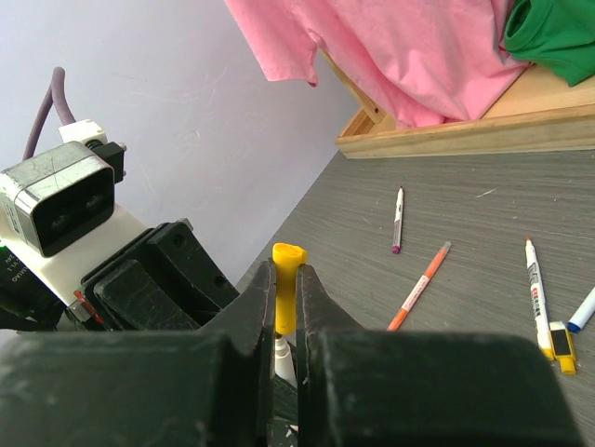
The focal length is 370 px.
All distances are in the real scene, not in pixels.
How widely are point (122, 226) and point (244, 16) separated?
40.9 centimetres

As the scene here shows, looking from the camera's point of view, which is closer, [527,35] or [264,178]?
[527,35]

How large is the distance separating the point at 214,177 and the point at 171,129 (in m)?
0.128

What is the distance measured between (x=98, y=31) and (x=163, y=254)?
653 millimetres

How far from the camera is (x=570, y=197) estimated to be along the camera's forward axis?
383 mm

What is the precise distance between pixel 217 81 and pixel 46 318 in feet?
2.078

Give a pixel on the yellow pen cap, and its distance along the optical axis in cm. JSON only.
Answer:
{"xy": [286, 288], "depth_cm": 14.1}

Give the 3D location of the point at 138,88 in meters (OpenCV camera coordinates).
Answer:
(-0.295, -0.268, 0.697)

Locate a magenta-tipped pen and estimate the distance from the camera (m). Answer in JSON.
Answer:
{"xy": [397, 219], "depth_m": 0.544}

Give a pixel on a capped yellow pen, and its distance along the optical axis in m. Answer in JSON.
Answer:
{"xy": [539, 298], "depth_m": 0.335}

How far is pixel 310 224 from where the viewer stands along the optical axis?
0.731 metres

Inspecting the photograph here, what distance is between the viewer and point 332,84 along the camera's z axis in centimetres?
86.5

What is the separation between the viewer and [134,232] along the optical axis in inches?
8.09

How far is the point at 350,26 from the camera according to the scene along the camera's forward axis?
50.9cm

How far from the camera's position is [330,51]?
52.7 centimetres

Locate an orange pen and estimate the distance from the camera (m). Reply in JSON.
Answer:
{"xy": [420, 286], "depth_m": 0.441}

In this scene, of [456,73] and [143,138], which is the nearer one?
[456,73]

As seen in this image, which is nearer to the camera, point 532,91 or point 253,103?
point 532,91

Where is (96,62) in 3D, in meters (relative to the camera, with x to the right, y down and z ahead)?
(-0.358, -0.300, 0.659)

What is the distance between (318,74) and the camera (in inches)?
33.30

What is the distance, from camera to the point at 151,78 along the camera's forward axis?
0.702 m
